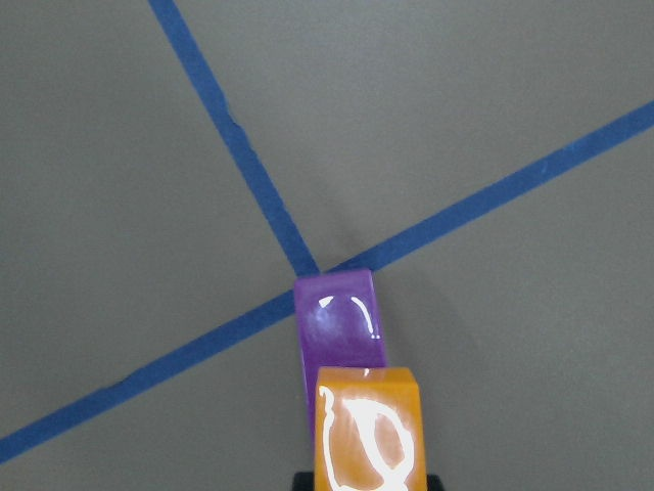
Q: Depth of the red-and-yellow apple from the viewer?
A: I can't see the red-and-yellow apple here.
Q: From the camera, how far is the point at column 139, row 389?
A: Somewhere near 20.5 cm.
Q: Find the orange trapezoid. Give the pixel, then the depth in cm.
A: column 368, row 431, 13.9 cm
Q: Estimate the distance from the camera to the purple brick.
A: About 17.6 cm from the camera.
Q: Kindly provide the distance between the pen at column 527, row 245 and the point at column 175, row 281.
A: I can't see the pen here.
